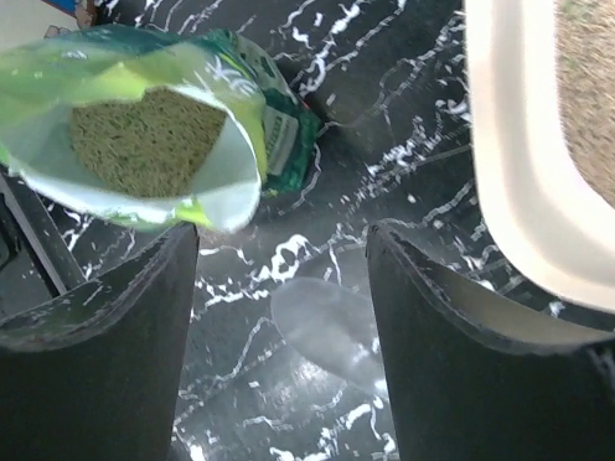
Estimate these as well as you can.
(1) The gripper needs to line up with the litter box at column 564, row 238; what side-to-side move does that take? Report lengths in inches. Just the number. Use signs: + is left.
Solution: -5.0
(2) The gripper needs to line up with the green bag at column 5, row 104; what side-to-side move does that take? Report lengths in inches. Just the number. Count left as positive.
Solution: +4.3
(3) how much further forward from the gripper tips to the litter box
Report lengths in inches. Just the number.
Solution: 1.4
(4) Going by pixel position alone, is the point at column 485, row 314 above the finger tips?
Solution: no
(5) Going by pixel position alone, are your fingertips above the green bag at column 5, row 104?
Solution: no
